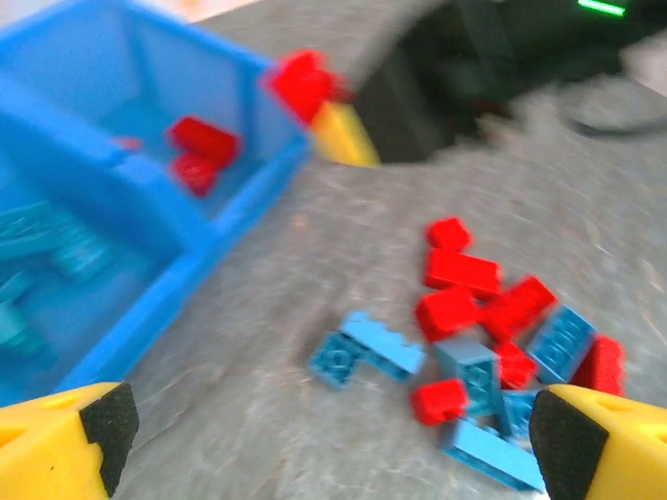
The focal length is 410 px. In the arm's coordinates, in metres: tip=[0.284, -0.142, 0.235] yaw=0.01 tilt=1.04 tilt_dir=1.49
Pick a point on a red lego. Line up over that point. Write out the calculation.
Red lego: at (441, 401)
Where the gripper would land: (290, 480)
Offset right in the image ≈ 0.103 m
Offset up in the image ≈ 0.048 m
Image right, in the arm's axes = (cos(yaw), sin(yaw)) = (cos(0.01), sin(0.01)) = (1.000, 0.010)
Image up, in the arm's axes = (-sin(yaw), cos(yaw)) = (-0.010, 1.000)
Move = offset right · image right + offset up · image up = 0.103 · (1.000, 0.010) + 0.048 · (-0.010, 1.000) = (0.103, 0.049) m
New position = tip + move = (0.284, -0.142) + (0.103, 0.049) = (0.387, -0.093) m
Length of the move = √(0.103² + 0.049²) = 0.114 m
Already lined up (within 0.02 m)? 0.114 ≥ 0.02, so no
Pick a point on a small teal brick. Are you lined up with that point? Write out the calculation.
Small teal brick: at (561, 344)
Where the gripper would land: (290, 480)
Offset right in the image ≈ 0.218 m
Offset up in the image ≈ 0.099 m
Image right, in the arm's axes = (cos(yaw), sin(yaw)) = (cos(0.01), sin(0.01)) = (1.000, 0.010)
Image up, in the arm's axes = (-sin(yaw), cos(yaw)) = (-0.010, 1.000)
Move = offset right · image right + offset up · image up = 0.218 · (1.000, 0.010) + 0.099 · (-0.010, 1.000) = (0.217, 0.101) m
New position = tip + move = (0.284, -0.142) + (0.217, 0.101) = (0.501, -0.041) m
Length of the move = √(0.217² + 0.101²) = 0.239 m
Lined up (within 0.02 m)? 0.239 ≥ 0.02, so no
